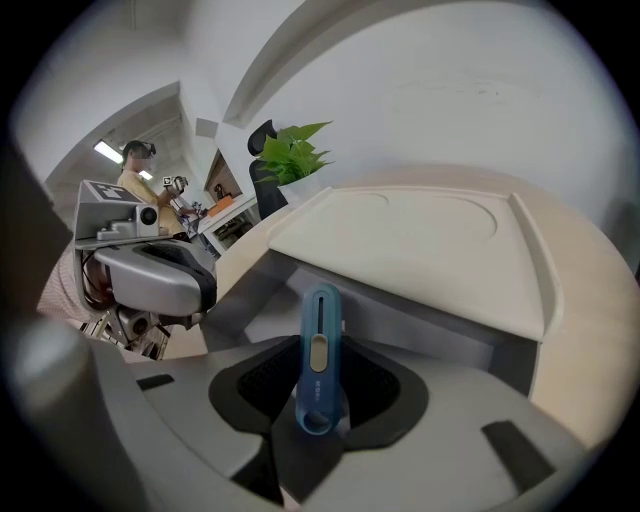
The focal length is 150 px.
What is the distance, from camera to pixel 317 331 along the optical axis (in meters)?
0.102

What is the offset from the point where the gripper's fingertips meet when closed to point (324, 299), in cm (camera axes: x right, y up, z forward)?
(1.0, 2.2, 0.4)

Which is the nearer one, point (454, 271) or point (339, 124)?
point (454, 271)

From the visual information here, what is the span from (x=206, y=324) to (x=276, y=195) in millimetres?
1039

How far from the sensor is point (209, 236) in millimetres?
1003

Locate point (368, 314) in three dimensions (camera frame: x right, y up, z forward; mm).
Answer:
(47, -56, 139)

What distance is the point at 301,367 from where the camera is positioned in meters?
0.094

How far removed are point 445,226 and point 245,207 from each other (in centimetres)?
132.0

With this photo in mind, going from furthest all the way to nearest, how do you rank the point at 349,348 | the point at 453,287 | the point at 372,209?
the point at 372,209 > the point at 349,348 > the point at 453,287

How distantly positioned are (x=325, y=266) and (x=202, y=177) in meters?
4.590

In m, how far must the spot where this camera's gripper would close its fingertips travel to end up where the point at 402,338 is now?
0.079

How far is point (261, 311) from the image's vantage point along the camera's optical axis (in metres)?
0.196

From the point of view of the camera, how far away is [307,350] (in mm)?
97

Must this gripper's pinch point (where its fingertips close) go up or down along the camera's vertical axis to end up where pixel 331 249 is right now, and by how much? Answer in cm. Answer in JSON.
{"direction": "up", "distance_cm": 6.0}

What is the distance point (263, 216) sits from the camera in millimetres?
1196

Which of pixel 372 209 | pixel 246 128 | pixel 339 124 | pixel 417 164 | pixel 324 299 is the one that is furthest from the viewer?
pixel 246 128

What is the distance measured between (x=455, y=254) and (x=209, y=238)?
1333 millimetres

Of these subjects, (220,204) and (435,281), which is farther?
(220,204)

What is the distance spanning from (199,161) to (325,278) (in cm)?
378.5

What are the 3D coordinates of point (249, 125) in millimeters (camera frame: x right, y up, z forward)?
(-611, 1136, 979)

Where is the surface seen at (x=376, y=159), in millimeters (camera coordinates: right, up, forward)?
(258, 455, 604)

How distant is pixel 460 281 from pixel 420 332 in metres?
0.063

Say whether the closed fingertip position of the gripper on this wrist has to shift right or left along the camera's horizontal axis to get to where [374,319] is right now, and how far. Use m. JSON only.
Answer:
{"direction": "right", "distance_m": 0.058}

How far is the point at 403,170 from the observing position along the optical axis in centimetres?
51.2

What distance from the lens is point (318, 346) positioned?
0.097 m

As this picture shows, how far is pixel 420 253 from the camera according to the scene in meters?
0.094

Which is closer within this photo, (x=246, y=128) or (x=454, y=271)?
(x=454, y=271)
